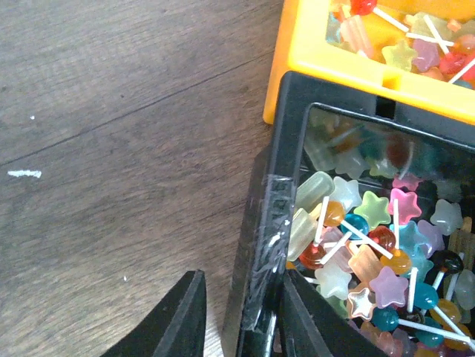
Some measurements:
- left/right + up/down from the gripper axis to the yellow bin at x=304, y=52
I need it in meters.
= right: 0.021 and up: 0.070
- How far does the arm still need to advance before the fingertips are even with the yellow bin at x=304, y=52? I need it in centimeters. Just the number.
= 3.5
